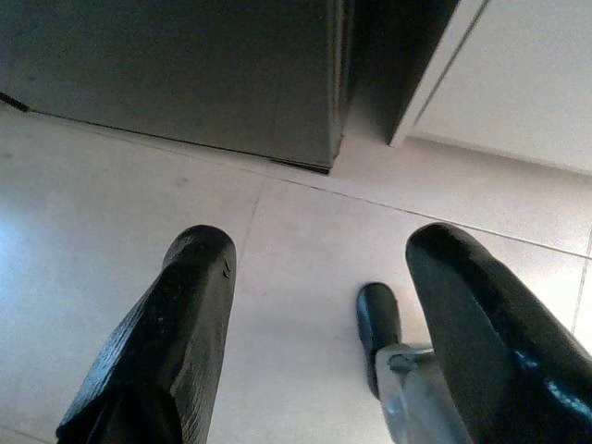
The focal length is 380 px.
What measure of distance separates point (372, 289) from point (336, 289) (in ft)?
0.202

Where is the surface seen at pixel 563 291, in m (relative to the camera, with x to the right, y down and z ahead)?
(0.443, 0.117, 0.621)

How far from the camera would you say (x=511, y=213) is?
0.640 m

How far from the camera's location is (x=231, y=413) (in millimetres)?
635

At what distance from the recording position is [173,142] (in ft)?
2.334

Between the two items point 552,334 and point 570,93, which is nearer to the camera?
point 552,334

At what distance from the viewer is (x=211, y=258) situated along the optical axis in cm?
8.3

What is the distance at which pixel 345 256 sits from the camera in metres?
0.652

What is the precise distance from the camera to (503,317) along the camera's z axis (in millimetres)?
63

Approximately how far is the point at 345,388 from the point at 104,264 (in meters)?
0.491

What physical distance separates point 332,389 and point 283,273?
21.2 cm

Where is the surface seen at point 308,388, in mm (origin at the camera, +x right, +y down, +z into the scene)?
(17, 282, 631)

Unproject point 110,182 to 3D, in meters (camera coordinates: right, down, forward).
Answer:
(-0.361, -0.075, 0.716)

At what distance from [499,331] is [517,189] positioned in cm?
68.0

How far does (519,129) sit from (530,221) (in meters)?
0.235

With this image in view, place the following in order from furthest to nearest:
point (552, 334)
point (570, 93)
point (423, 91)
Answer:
point (423, 91), point (570, 93), point (552, 334)

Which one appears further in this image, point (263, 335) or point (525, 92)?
point (263, 335)

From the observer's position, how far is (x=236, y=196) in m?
0.685

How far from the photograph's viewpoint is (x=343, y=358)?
0.635m

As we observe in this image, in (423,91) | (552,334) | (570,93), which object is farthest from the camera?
(423,91)

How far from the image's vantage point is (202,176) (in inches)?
27.40

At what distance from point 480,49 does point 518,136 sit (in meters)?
0.194

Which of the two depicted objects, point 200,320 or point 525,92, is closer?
point 200,320
